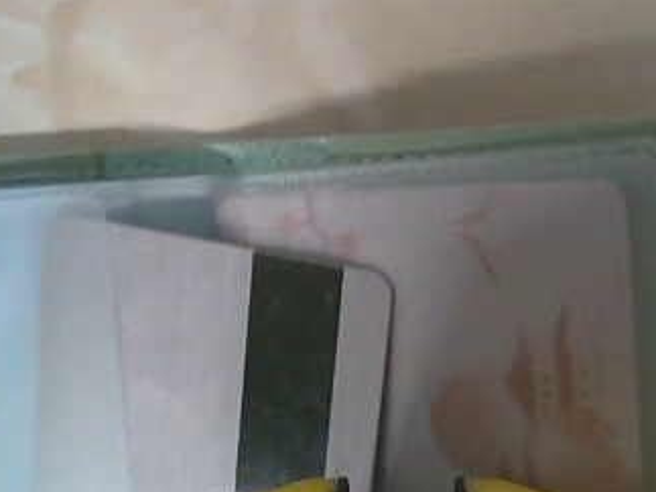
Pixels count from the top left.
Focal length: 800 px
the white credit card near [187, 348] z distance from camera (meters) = 0.124
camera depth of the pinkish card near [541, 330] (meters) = 0.104
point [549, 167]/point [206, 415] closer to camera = point [549, 167]
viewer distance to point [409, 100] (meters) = 0.108
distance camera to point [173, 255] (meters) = 0.124
